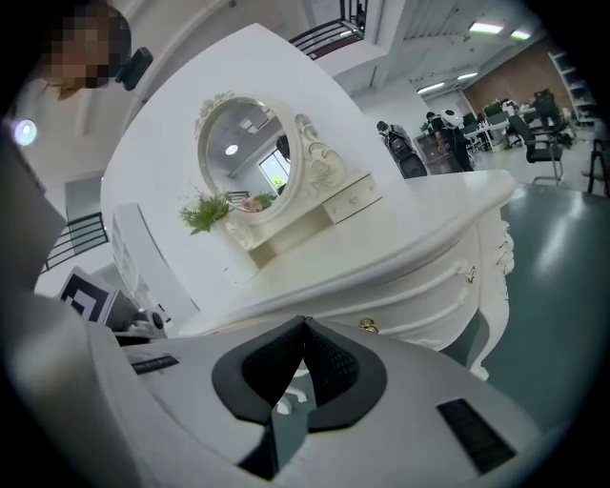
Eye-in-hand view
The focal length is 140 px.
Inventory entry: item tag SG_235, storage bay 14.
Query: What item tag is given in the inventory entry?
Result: SG_235
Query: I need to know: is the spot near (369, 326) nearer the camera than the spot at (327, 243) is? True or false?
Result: True
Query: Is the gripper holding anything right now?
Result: No, its black fingertips don't appear to be holding anything.
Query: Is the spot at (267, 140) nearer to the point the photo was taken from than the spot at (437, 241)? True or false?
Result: False
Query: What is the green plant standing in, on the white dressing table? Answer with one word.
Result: Vase
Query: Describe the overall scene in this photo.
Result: A gripper is in front of an ornate white dressing table with an oval mirror and a vase of greenery. Behind it is a large, open indoor space with ceiling lights, desks and black office chairs. A person's blurred head is visible at the upper left.
